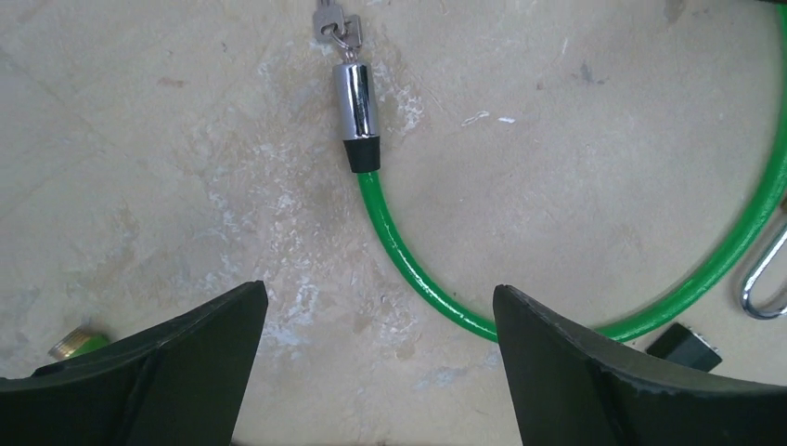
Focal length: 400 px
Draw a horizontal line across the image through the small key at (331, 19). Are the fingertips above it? No.
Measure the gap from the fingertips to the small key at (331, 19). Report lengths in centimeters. 15.8 centimeters.
